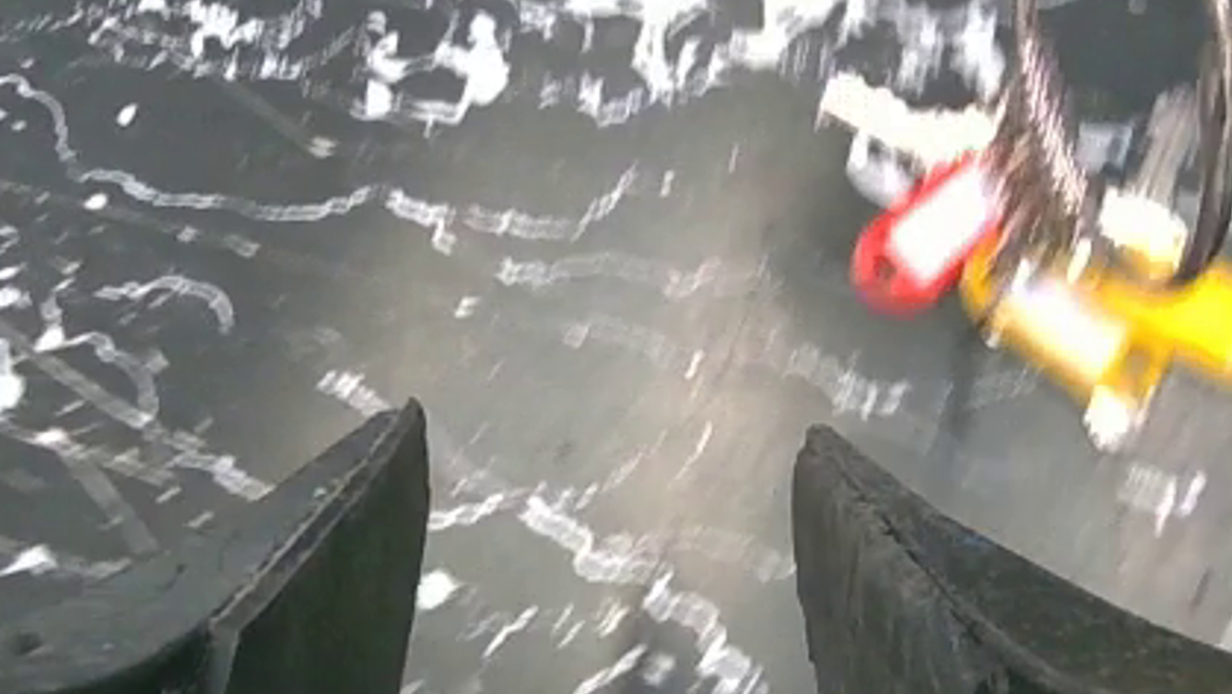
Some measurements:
(1) Is the red-tagged key at <915, 248> more than 50mm in width?
Solution: no
(2) Give me the longest visible dimension of the red-tagged key at <915, 248>.
Solution: 40mm
